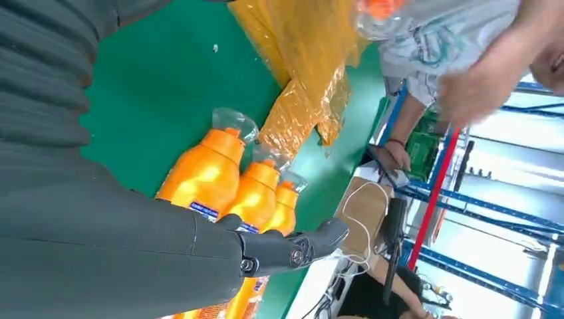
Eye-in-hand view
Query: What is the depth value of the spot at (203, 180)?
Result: 311 mm
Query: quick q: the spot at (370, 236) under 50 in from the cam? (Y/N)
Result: Y
